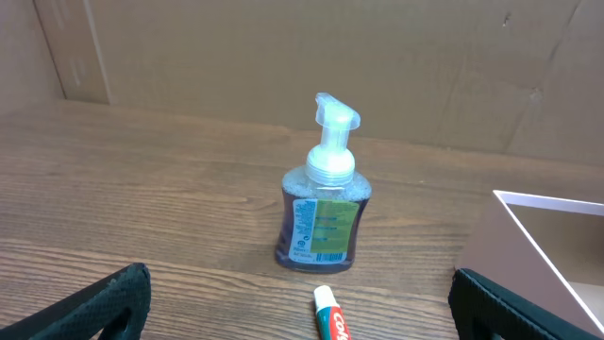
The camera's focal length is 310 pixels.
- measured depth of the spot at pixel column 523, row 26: 500 mm
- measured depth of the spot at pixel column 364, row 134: 616 mm
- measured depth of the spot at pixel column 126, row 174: 429 mm
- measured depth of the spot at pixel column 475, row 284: 83 mm
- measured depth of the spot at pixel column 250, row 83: 576 mm
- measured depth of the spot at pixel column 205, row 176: 444 mm
